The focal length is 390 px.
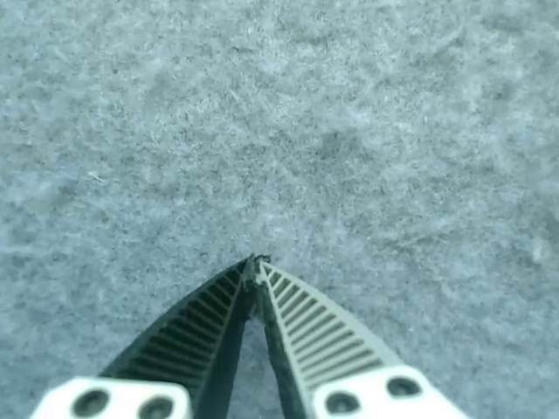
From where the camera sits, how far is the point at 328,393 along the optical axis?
2.83 inches

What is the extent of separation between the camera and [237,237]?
139 mm

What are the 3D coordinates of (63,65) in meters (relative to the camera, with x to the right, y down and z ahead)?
(-0.079, -0.053, 0.145)

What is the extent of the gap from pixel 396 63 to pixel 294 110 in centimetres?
4.2

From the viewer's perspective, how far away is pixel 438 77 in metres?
0.15

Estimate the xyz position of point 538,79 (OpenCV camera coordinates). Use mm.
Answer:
(97, -49, 148)

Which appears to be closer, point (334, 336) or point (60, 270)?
point (334, 336)

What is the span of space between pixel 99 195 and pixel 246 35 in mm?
79

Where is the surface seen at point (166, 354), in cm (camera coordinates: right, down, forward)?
(-2.5, 3.2, 8.7)

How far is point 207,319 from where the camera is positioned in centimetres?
10.1

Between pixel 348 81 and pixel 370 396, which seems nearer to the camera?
pixel 370 396

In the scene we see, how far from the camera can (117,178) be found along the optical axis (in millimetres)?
140

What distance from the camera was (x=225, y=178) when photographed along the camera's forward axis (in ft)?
0.46

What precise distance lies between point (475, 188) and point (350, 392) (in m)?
0.10

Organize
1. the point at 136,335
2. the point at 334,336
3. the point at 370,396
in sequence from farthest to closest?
the point at 136,335, the point at 334,336, the point at 370,396

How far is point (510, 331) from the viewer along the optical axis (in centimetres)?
13.8

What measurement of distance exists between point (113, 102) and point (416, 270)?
124 mm

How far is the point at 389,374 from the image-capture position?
7.6cm

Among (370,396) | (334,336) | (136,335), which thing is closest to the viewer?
(370,396)

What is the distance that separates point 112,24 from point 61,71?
0.03 metres

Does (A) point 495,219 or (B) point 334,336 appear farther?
(A) point 495,219

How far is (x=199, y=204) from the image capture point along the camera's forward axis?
14.0cm

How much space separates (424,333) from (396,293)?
0.054ft
